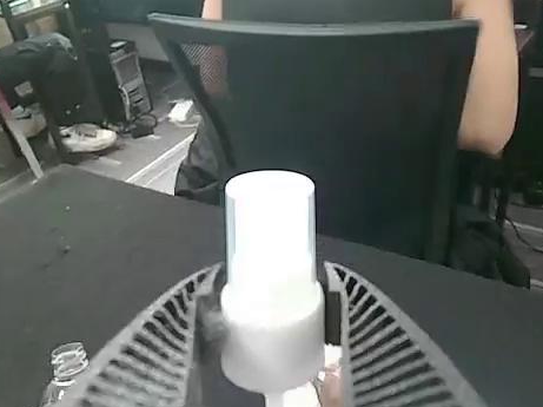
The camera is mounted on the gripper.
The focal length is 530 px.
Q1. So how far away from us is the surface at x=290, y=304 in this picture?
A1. 11.7 cm, roughly.

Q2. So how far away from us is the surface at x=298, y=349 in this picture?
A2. 12.0 cm, roughly.

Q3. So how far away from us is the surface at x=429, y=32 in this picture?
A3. 58.4 cm, roughly.

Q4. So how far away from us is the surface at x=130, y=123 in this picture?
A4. 238.9 cm, roughly.

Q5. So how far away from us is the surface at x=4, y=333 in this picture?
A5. 52.4 cm, roughly.

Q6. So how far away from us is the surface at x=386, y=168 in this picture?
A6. 73.1 cm, roughly.

